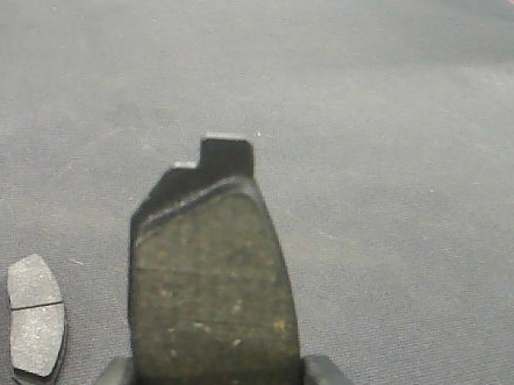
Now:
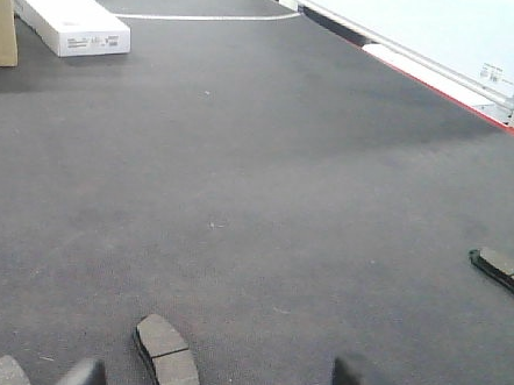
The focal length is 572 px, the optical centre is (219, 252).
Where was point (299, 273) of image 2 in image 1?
[350, 196]
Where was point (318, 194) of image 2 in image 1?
[377, 110]
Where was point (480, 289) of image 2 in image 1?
out of view
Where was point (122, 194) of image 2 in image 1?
[164, 90]
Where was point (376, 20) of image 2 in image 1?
out of view
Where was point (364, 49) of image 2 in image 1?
out of view
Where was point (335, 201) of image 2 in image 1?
[395, 119]
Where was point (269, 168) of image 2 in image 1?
[325, 75]
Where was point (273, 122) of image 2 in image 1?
[334, 23]
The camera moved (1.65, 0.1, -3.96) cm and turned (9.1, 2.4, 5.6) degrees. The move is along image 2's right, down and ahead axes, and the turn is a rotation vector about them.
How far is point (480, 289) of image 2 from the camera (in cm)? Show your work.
In image 1: out of view, so can't triangulate
Depth ≈ 59.6 cm
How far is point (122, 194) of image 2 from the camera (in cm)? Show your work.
In image 1: (164, 90)
Lens distortion: small
Without the rotation = (164, 90) rotated by (-9.1, -2.4, -5.6) degrees = (131, 191)
Disparity in x = 131 - 122 = 9 px, too small to triangulate
Depth ≈ 67.2 cm
